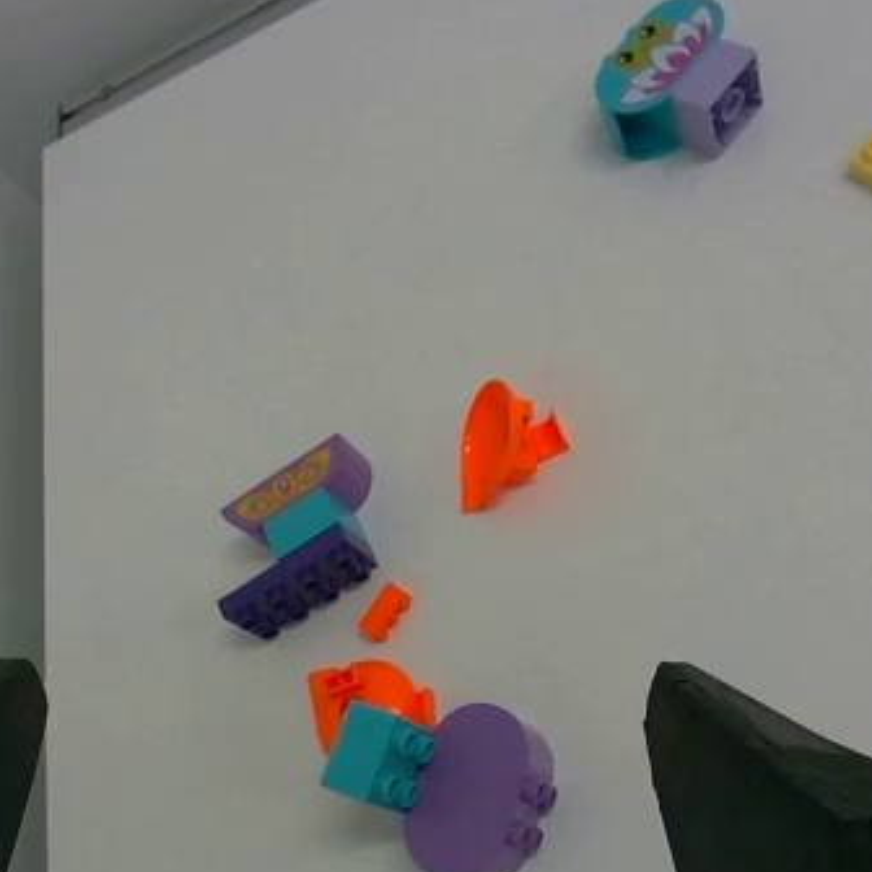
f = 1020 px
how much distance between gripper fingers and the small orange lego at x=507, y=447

10.9 inches

